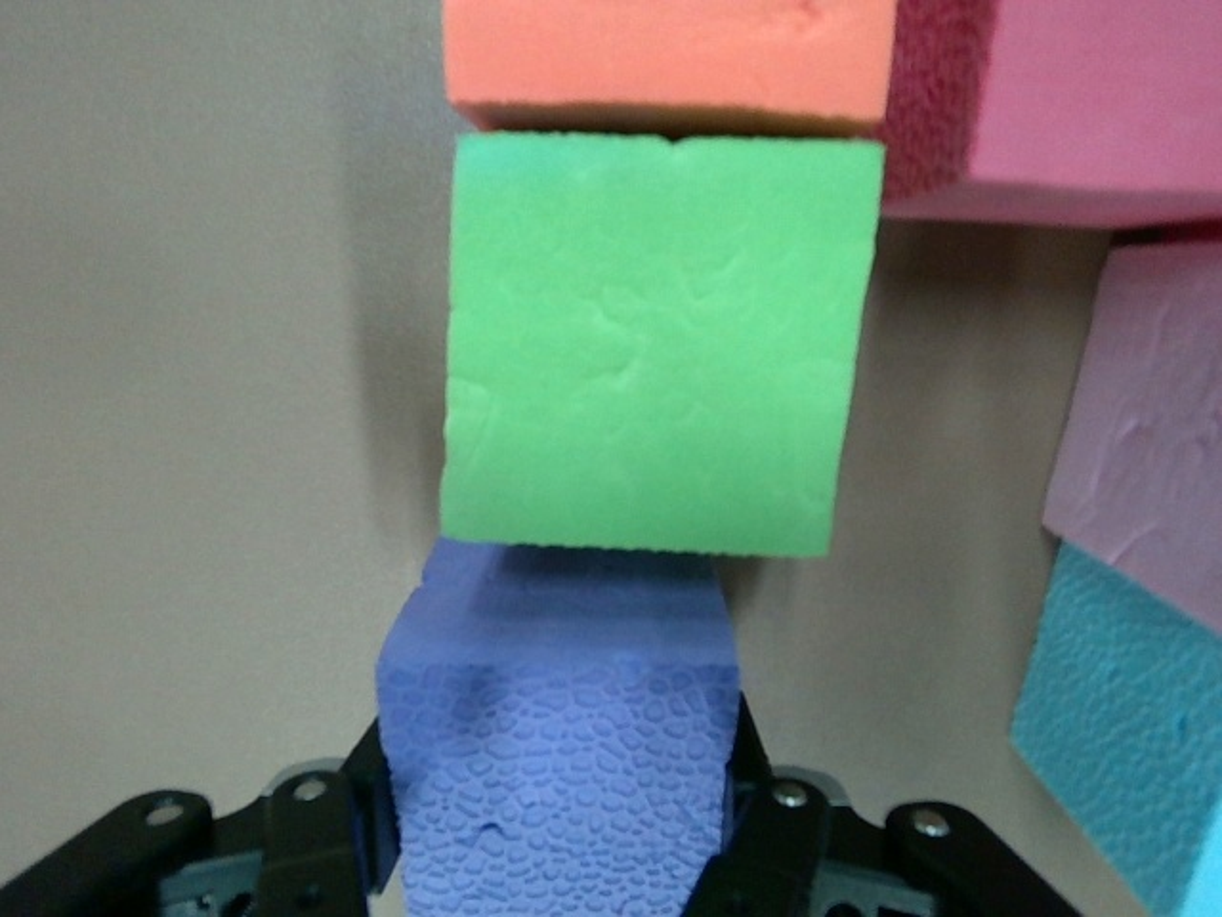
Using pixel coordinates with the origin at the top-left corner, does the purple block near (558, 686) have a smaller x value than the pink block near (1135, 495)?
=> Yes
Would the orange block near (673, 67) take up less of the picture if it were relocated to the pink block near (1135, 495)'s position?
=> Yes
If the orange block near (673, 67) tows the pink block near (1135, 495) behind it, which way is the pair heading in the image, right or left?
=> Left
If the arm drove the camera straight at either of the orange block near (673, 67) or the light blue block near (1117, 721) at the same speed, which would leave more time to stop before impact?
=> The light blue block
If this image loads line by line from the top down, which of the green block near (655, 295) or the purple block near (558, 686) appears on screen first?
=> The green block
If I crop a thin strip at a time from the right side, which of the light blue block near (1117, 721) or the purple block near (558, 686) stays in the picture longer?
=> The purple block
